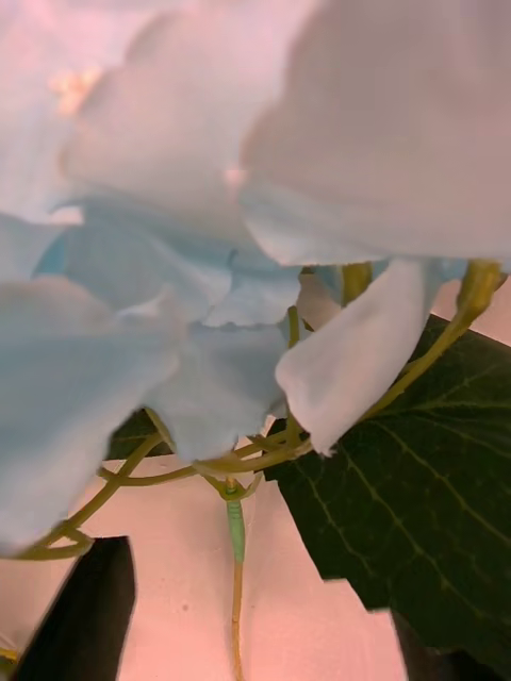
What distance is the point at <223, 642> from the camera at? About 160 millimetres.
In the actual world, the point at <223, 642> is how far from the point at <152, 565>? About 44 millimetres.
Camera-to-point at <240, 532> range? About 135 millimetres.
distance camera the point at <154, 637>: About 163 millimetres.
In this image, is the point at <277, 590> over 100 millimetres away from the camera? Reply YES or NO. YES.
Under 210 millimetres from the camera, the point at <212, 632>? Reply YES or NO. YES.
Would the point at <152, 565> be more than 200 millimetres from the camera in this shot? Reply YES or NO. NO.
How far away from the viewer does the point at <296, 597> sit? About 148 millimetres.
